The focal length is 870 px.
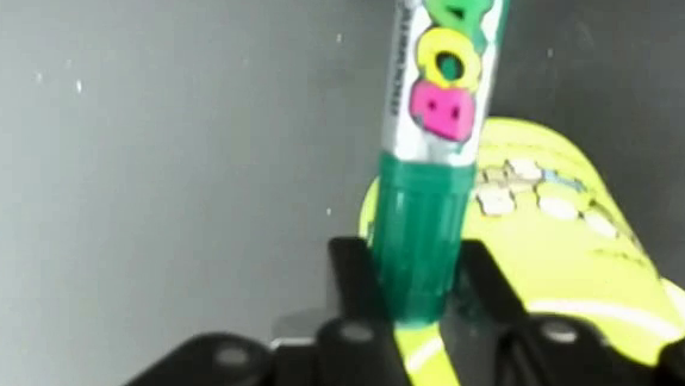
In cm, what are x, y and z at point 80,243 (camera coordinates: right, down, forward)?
(-9.6, 1.9, 31.1)

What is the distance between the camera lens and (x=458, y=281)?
0.163m

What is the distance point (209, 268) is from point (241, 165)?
4.7 cm

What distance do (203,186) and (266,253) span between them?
36mm

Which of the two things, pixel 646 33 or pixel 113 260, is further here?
pixel 113 260

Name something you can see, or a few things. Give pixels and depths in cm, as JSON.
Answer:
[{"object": "yellow-green cup", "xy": [559, 241], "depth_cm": 23.4}]

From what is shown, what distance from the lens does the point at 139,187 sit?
299 mm

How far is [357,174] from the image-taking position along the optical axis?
30.1 centimetres

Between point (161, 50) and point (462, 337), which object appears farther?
point (161, 50)

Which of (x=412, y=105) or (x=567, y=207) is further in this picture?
(x=567, y=207)

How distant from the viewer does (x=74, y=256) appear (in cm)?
31.4

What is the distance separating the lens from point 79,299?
325 millimetres

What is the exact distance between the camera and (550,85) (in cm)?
28.7

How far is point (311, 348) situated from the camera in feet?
0.436

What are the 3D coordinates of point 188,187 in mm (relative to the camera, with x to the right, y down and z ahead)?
(-54, -2, 301)

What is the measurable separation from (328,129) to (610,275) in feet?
0.348

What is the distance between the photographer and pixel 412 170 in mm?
148

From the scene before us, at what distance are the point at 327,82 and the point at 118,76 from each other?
0.067 metres
